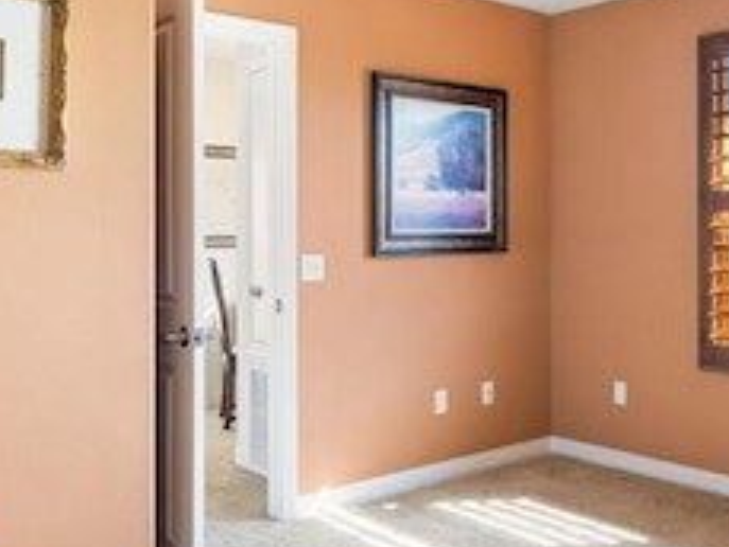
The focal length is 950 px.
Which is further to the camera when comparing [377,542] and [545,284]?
[545,284]

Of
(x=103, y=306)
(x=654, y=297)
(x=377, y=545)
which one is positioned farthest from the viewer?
(x=654, y=297)

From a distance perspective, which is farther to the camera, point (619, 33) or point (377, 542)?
point (619, 33)

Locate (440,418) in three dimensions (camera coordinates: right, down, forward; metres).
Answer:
(0.41, 0.73, 4.77)

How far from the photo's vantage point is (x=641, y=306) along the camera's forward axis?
4718 mm

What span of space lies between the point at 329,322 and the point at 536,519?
1271mm

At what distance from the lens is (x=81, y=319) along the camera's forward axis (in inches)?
111

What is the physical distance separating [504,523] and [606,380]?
121cm

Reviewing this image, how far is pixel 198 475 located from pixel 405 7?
8.33 feet

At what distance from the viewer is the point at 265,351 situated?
14.9ft

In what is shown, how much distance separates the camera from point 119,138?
2.86 m

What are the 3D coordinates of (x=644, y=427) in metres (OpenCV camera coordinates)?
(1.45, 0.79, 4.72)

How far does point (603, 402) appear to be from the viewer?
496 centimetres

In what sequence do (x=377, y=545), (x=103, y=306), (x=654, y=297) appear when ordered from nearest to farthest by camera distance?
(x=103, y=306) < (x=377, y=545) < (x=654, y=297)

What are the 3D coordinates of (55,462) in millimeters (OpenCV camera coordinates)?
(-843, 526, 2780)

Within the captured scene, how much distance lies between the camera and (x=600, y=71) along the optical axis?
4.89 metres

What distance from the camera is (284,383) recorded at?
14.0 ft

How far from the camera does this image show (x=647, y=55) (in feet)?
15.2

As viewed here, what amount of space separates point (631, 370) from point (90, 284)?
116 inches

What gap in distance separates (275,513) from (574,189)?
2.30 m

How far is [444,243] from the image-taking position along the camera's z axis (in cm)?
470

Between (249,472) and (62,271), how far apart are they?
2.55 meters
